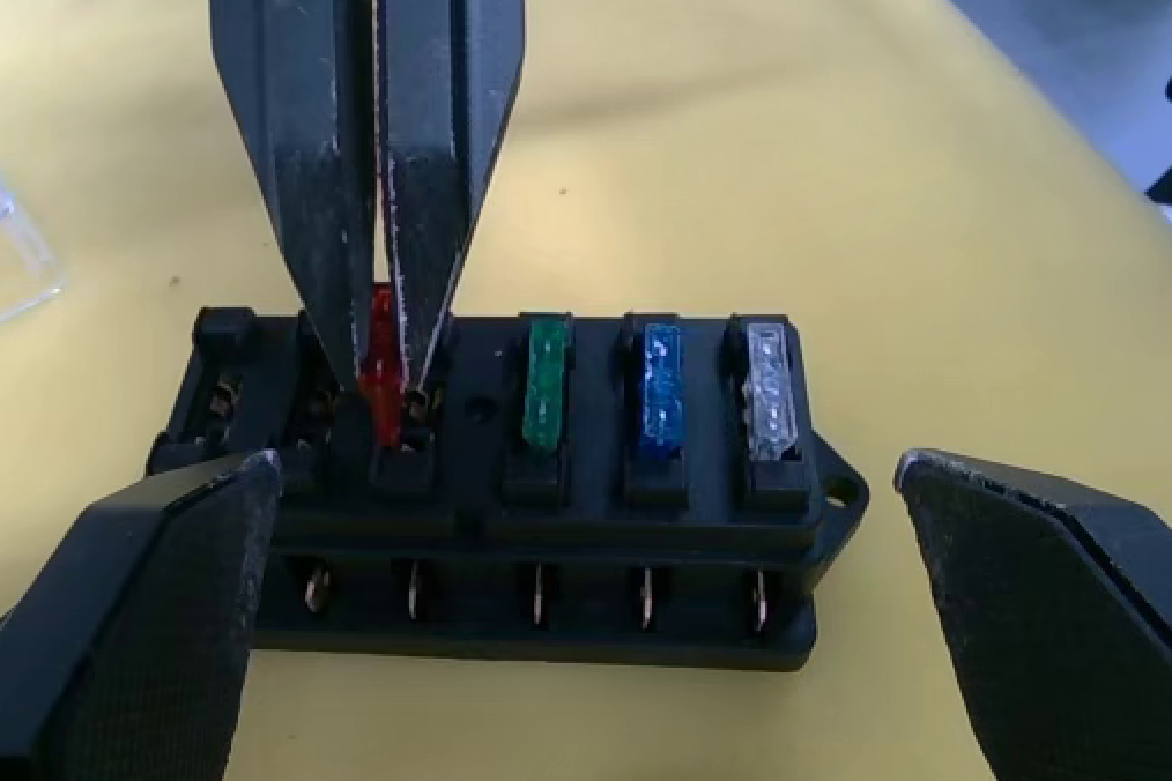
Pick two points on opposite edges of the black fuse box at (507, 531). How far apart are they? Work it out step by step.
Actual size: about 4.7 cm
Endpoints: (505, 657), (511, 318)
Size in the image = sqrt((511 - 505)^2 + (657 - 318)^2) = 339 px
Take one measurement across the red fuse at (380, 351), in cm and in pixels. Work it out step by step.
Actual size: about 2.0 cm
Endpoints: (380, 285), (380, 442)
Size in the image = 442 - 285 = 157 px
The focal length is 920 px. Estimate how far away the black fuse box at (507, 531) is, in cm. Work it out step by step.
Depth = focal length * actual size / size in the image = 920 * 4.7 / 339 = 12.8 cm
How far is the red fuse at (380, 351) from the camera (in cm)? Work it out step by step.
Depth = focal length * actual size / size in the image = 920 * 2.0 / 157 = 11.7 cm
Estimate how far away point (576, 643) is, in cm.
12.4
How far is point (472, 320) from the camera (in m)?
0.131
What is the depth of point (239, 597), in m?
0.086
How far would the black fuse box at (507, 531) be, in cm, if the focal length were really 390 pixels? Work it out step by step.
Depth = focal length * actual size / size in the image = 390 * 4.7 / 339 = 5.4 cm
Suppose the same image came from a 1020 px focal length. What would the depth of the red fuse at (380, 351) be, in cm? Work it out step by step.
Depth = focal length * actual size / size in the image = 1020 * 2.0 / 157 = 13.0 cm
